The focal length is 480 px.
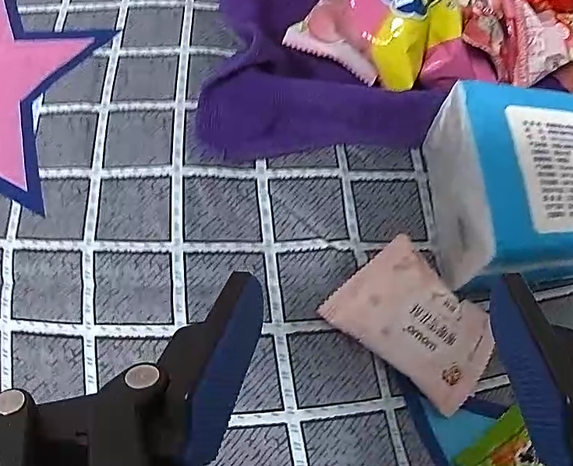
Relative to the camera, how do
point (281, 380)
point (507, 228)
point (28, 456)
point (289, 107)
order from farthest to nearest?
point (289, 107)
point (281, 380)
point (507, 228)
point (28, 456)

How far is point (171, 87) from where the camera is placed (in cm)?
24.9

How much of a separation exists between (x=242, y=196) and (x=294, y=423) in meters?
0.108

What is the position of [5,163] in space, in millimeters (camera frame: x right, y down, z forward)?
(-150, -30, 221)

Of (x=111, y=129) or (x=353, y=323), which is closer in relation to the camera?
(x=353, y=323)

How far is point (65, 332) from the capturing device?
196 millimetres

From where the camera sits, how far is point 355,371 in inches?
8.06

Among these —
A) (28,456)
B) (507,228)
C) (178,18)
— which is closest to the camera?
(28,456)

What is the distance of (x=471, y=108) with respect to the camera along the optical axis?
0.198 meters

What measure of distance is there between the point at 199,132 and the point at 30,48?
0.428 feet

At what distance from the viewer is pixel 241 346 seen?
0.339ft

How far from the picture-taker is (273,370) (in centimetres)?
20.2

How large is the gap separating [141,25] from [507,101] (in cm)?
21.3

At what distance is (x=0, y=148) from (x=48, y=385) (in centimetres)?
12.4

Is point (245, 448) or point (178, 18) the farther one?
point (178, 18)

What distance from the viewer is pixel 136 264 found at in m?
0.211

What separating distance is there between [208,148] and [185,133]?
0.049 feet

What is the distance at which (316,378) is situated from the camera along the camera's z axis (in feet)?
0.662

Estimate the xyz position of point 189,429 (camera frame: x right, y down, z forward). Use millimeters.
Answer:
(-17, 33, 75)

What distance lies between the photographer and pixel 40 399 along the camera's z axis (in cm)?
18.3

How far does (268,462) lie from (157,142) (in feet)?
0.521

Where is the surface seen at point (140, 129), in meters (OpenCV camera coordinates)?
(-0.077, -0.050, 0.238)

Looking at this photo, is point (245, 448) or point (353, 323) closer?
point (245, 448)
